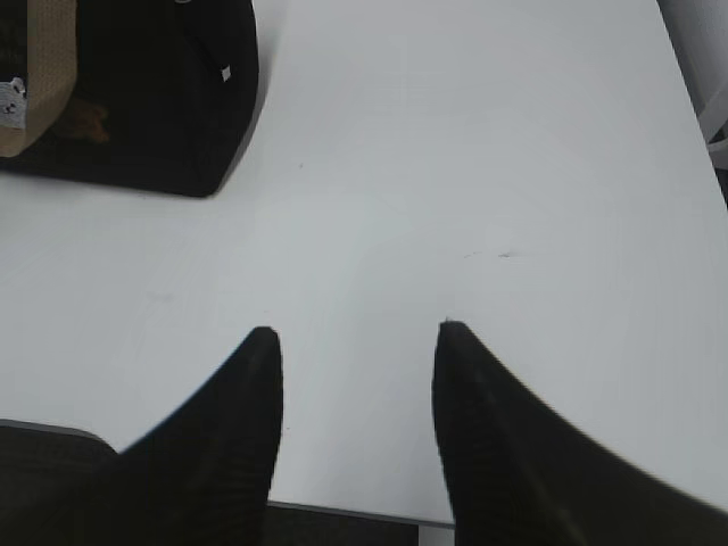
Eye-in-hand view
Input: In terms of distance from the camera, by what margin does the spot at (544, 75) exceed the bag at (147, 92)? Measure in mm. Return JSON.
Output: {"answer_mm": 162}
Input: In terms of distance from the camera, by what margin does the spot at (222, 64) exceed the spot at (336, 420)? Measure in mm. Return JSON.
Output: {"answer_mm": 72}
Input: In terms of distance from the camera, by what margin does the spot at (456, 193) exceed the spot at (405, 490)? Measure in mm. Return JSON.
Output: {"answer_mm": 120}
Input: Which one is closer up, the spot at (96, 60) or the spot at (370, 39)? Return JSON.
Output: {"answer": "spot at (96, 60)"}
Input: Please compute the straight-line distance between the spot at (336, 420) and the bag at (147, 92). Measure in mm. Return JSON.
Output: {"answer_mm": 231}
